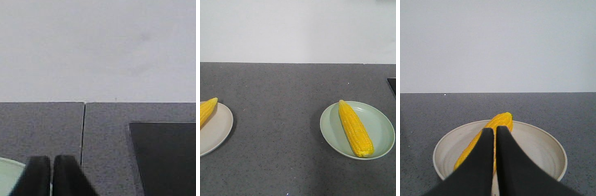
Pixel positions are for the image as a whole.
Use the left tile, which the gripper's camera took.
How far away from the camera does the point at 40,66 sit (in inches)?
24.32

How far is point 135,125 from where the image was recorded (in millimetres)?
577

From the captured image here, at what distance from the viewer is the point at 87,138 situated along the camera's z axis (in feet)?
1.783

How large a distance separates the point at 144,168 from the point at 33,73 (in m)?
0.253

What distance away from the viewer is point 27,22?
60.1 cm

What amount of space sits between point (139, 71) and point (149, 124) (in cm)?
9.1

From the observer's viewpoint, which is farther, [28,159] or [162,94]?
[162,94]

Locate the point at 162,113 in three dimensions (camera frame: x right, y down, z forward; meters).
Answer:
(0.093, 0.023, 0.619)

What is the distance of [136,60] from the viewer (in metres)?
0.618

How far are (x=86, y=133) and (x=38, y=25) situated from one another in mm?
178

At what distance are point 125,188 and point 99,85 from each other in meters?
0.250

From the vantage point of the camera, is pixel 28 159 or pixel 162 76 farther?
pixel 162 76

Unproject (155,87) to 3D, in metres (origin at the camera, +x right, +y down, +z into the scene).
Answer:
(0.088, -0.016, 0.647)

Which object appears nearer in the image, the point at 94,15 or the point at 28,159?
the point at 28,159

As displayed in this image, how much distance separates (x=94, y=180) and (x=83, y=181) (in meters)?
0.340

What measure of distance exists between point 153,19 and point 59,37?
0.138 m

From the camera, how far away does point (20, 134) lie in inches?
21.66

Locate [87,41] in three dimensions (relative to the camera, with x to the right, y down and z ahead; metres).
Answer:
(-0.016, -0.084, 0.610)

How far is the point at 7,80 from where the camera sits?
0.634 m

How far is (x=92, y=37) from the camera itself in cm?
60.9

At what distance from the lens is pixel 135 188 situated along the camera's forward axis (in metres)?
0.422
